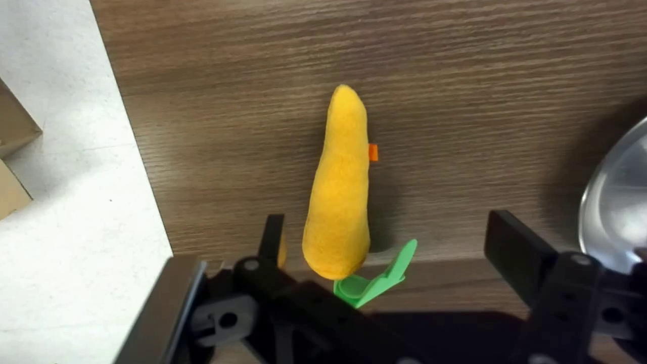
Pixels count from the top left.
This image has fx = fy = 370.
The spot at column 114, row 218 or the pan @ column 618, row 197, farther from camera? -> The spot at column 114, row 218.
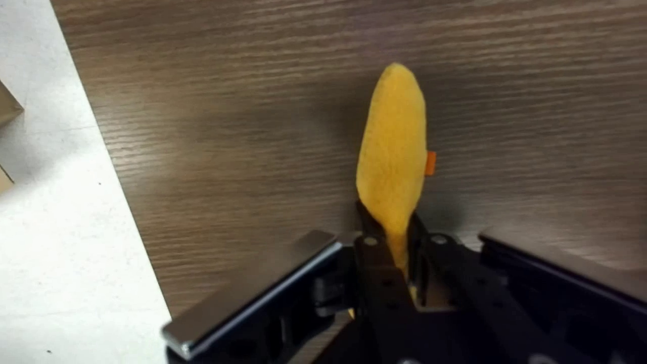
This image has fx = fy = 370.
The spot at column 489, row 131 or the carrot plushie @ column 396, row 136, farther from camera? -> The spot at column 489, row 131.
